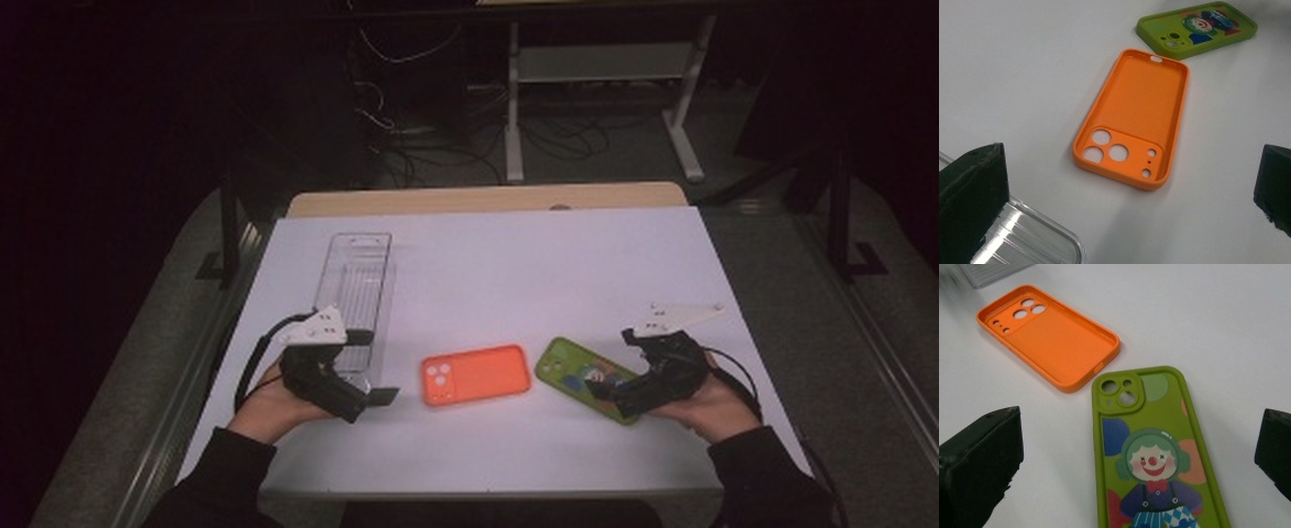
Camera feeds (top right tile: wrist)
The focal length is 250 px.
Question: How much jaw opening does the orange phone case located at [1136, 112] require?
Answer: ~0.076 meters

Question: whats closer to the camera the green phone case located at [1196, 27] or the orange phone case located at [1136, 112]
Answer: the orange phone case

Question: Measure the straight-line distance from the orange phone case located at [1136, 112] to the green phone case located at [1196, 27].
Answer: ~0.161 meters

